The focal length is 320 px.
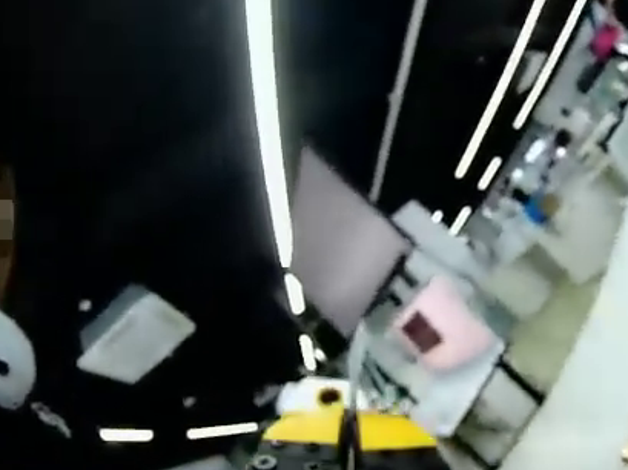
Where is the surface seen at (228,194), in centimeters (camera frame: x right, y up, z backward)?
(-72.8, 34.7, -267.9)

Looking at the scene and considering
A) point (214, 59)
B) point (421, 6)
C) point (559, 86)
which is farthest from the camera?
point (559, 86)

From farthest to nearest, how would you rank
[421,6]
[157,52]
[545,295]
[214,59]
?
[545,295]
[421,6]
[214,59]
[157,52]

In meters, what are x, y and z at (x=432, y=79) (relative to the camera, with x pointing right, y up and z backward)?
(1.283, 1.800, -3.227)

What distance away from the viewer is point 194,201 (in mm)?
2477

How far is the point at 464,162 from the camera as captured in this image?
486.2cm

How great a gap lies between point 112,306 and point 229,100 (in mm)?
1815

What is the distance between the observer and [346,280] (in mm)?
897

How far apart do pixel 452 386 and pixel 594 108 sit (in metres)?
4.808

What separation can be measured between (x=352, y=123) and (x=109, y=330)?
114.57 inches

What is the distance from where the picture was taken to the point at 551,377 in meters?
1.651

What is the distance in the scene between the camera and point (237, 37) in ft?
5.955

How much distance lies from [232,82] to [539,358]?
10.487 ft

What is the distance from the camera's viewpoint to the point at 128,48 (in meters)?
1.413

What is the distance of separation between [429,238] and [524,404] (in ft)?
10.696

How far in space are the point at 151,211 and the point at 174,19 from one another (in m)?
1.369

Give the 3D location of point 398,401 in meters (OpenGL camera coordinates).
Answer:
(0.374, -0.761, -1.314)

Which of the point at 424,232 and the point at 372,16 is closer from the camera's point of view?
the point at 372,16

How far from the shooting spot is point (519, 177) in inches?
163.07

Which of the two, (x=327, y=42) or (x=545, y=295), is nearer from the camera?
(x=327, y=42)

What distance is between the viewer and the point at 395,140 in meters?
3.697

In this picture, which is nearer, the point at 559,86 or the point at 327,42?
the point at 327,42

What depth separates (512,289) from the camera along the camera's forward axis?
318.3cm
